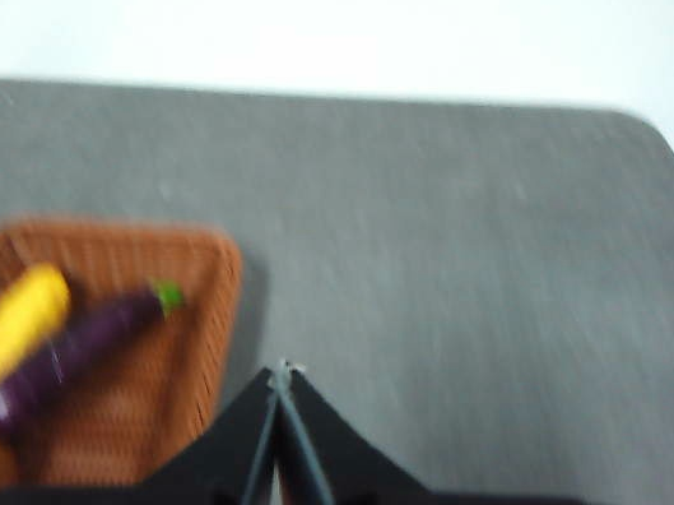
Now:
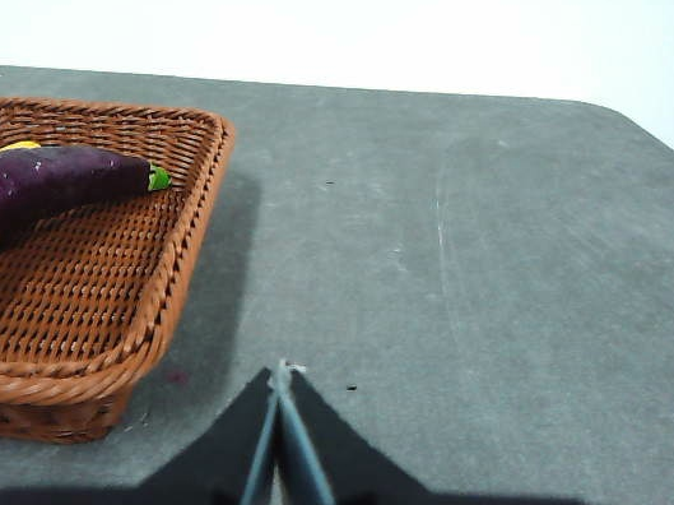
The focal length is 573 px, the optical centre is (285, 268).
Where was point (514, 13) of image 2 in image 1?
[552, 26]
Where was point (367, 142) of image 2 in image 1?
[381, 198]
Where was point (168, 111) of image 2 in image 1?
[176, 237]
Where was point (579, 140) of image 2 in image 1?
[603, 185]
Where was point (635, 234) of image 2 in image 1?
[633, 344]
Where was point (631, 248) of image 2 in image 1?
[625, 367]
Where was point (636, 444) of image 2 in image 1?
out of view
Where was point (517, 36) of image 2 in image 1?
[554, 49]
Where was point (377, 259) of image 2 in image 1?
[378, 390]
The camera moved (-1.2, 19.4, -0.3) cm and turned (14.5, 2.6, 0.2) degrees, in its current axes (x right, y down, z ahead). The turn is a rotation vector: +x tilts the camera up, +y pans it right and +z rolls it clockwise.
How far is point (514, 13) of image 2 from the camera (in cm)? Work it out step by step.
Same point in image 1: (552, 26)
Lens distortion: small
With the camera's turn undone = (552, 26) rotated by (-14.5, -2.6, -0.2) degrees = (504, 186)
Parallax in y = 186 - 13 = 173 px
Pixels from centre = 186 - 268 = -82 px
Depth = (focal length * move down - pixels from centre * move ahead) / parallax = (573 * 19.4 - (-82) * (-0.3)) / 173 = (11116.2 - 24.6) / 173 = 11091.6 / 173 = 64.1 cm
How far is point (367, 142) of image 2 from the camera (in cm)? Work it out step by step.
Same point in image 1: (381, 198)
Lens distortion: small
With the camera's turn undone = (381, 198) rotated by (-14.5, -2.6, -0.2) degrees = (354, 344)
Parallax in y = 344 - 142 = 202 px
Pixels from centre = 344 - 268 = 76 px
Depth = (focal length * move down - pixels from centre * move ahead) / parallax = (573 * 19.4 - 76 * (-0.3)) / 202 = (11116.2 - (-22.8)) / 202 = 11139 / 202 = 55.1 cm
